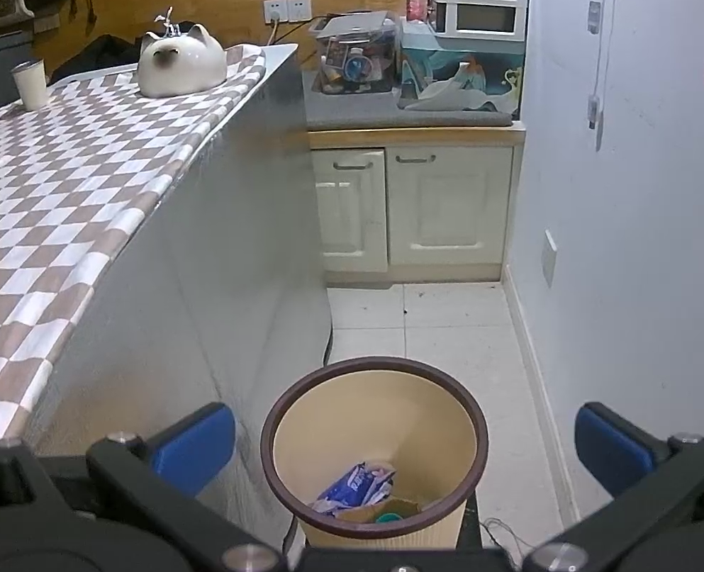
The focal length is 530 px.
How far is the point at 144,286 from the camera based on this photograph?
0.470 metres

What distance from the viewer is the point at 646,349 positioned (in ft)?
2.107

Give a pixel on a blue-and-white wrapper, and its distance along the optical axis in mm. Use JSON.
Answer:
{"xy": [359, 488], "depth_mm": 696}

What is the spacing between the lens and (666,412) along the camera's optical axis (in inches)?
22.41

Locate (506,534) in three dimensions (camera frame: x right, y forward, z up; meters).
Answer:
(0.295, 0.934, -0.495)

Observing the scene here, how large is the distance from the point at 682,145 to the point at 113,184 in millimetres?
661

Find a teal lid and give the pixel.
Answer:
(395, 517)

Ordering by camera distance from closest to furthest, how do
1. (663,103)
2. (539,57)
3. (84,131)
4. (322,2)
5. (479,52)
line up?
(663,103)
(84,131)
(539,57)
(479,52)
(322,2)

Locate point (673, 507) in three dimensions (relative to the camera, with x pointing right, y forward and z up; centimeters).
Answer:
(4.4, 6.0, -3.2)

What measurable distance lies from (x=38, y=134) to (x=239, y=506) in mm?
703

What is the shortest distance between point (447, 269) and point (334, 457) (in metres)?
0.973

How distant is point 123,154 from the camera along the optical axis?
636mm

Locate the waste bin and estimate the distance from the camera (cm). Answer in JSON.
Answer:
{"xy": [327, 424], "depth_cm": 66.9}

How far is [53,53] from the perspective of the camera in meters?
1.756

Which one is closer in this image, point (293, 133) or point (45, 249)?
point (45, 249)

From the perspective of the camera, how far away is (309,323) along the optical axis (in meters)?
1.191

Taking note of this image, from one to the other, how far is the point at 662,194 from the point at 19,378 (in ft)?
2.286

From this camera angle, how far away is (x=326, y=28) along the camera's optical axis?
1486 mm

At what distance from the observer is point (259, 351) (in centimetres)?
83.6

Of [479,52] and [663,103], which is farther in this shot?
[479,52]
